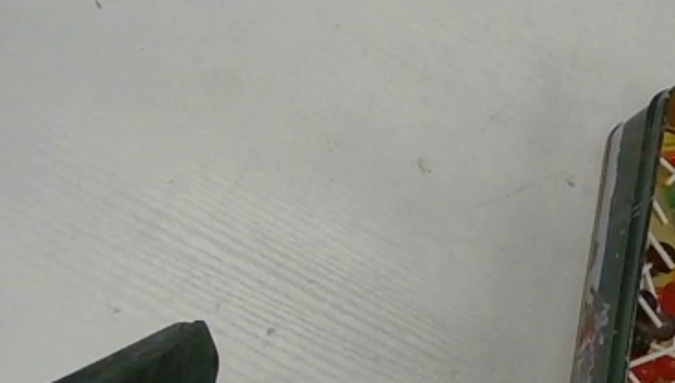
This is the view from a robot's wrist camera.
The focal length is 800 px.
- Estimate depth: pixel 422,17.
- About 0.376 m.
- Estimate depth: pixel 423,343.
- About 0.336 m.
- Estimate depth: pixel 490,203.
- About 0.356 m.
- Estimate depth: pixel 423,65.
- About 0.370 m.
